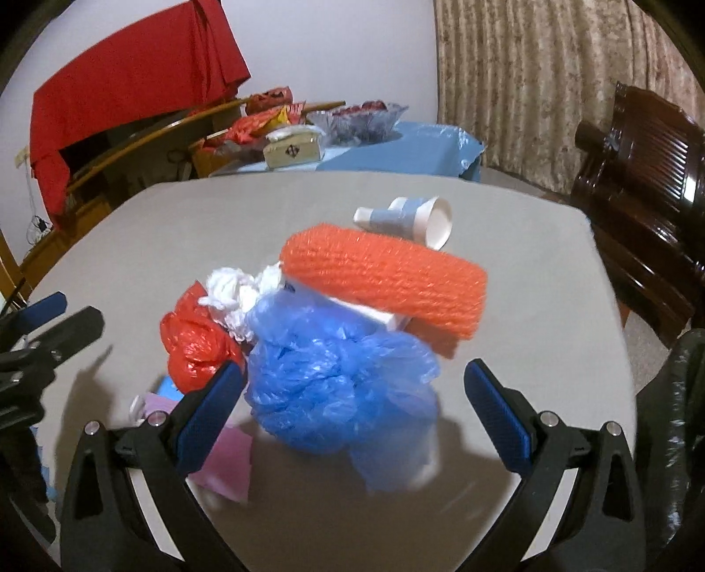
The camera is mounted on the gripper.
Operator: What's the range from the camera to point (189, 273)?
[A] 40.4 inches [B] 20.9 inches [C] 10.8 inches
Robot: [C]
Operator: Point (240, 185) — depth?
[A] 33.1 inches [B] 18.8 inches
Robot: [B]
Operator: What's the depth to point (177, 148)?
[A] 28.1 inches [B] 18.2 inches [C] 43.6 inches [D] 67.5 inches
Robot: [C]
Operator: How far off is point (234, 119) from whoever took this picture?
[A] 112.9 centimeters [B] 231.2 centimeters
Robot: [A]
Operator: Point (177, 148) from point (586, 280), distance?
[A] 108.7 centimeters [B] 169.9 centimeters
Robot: [B]
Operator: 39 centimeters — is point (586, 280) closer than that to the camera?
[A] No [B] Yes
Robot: [B]
